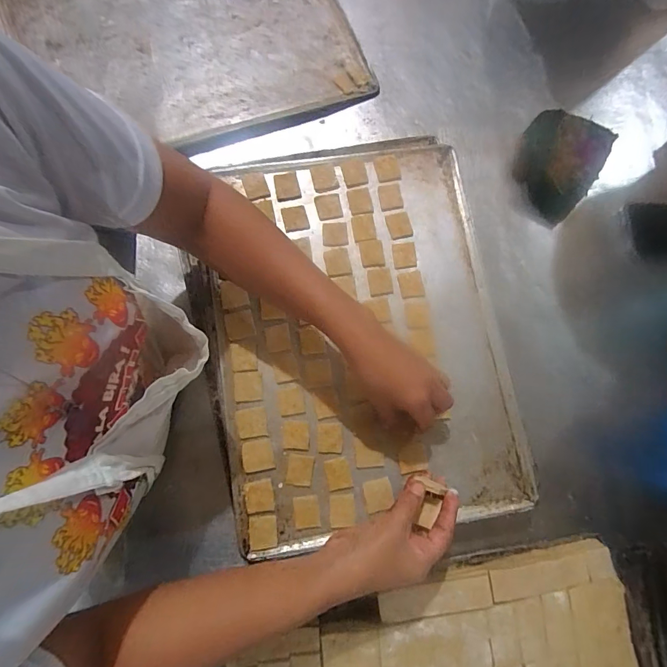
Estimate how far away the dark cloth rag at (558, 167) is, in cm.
54.9
